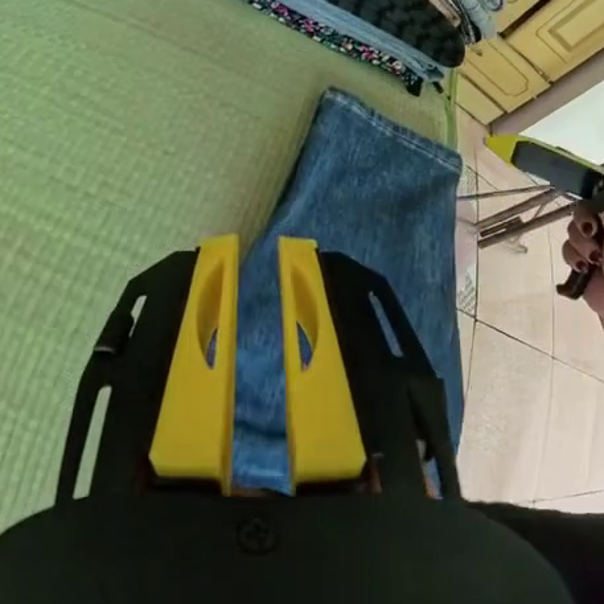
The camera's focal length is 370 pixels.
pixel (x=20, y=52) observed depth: 0.250 metres.
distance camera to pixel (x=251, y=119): 0.361 metres.
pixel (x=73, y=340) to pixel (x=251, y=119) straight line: 0.280 metres.
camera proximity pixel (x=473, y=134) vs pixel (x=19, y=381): Pixel (x=19, y=381).
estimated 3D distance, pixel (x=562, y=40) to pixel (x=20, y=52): 2.033 metres.
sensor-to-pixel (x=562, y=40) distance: 1.213 metres.
